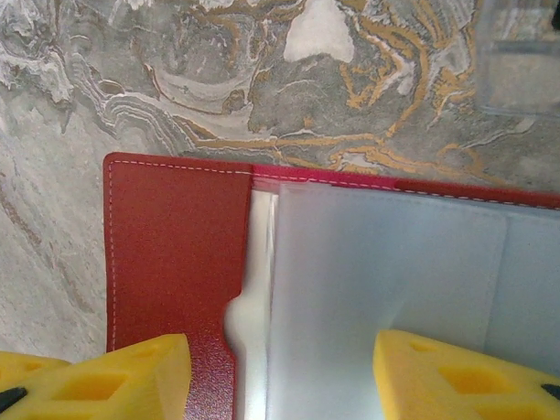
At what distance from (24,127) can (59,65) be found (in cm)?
4.7

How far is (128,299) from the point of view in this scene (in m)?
0.136

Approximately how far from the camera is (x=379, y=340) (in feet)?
0.290

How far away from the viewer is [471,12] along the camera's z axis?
0.080 meters

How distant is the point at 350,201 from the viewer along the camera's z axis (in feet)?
0.302

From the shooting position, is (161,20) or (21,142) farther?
(21,142)

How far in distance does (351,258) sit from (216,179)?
0.158 ft

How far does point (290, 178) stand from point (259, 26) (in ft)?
0.157

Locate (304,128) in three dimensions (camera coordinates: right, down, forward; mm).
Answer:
(7, -24, 104)

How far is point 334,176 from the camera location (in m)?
0.098

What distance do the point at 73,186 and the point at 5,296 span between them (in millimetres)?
119

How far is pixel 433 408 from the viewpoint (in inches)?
2.38

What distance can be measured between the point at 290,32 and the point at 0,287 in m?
0.248

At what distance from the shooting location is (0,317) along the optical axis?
237mm

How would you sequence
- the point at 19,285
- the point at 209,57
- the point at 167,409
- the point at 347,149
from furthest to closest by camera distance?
the point at 19,285 → the point at 209,57 → the point at 347,149 → the point at 167,409

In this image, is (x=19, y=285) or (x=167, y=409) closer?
(x=167, y=409)

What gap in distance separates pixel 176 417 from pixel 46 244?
0.153 m

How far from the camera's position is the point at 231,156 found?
0.392 feet

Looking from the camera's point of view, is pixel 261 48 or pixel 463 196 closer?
pixel 463 196

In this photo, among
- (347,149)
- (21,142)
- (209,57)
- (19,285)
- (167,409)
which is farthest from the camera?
(19,285)

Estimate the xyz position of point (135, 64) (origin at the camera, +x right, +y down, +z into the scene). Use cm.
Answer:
(-5.6, -5.7, 13.8)

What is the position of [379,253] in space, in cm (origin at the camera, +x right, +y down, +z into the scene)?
(2.5, 1.1, 8.9)

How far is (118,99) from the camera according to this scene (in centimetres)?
14.6
